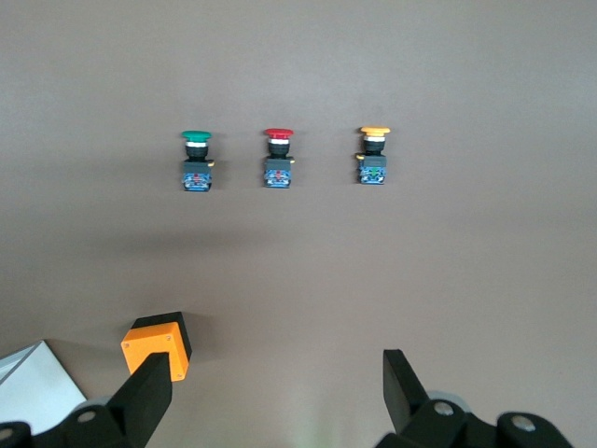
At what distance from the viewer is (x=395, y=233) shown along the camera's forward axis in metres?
0.554

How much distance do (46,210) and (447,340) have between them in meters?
0.653

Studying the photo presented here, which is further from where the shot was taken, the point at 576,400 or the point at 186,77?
the point at 576,400

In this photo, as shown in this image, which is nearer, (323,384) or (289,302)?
(289,302)

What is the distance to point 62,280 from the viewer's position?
20.52 inches

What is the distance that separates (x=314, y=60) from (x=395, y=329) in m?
0.436

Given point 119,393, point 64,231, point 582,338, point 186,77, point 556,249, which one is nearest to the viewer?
point 119,393

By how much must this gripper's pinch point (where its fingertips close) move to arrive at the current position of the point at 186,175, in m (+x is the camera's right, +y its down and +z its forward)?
(-0.140, -0.125, 0.309)

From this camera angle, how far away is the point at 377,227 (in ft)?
1.799

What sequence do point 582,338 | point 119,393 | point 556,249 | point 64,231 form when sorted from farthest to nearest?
1. point 582,338
2. point 556,249
3. point 64,231
4. point 119,393

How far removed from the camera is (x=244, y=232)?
0.530 meters

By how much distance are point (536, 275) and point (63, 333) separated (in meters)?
0.761

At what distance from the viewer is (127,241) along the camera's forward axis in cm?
51.6

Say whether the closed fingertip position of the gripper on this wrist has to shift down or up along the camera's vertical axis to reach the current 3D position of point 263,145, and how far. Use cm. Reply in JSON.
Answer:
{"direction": "up", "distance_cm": 17.1}

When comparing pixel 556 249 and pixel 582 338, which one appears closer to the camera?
pixel 556 249

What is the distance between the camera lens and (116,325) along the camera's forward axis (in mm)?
548

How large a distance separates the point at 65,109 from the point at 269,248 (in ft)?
1.067

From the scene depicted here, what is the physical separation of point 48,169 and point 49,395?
31.8 centimetres

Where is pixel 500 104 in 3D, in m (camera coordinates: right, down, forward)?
(0.287, -0.175, 0.514)

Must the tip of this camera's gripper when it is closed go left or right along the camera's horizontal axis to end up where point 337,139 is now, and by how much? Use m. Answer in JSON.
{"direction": "right", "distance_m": 0.062}

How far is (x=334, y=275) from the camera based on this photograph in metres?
0.563

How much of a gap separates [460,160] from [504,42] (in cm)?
16.6

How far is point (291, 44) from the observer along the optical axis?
46.6 cm

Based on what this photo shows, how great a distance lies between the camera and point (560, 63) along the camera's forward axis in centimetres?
50.7

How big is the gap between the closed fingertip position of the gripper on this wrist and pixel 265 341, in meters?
0.440

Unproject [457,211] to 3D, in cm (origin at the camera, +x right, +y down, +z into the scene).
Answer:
(24.1, -2.2, 55.4)

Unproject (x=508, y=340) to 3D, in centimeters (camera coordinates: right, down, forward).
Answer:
(36.6, 20.2, 63.0)
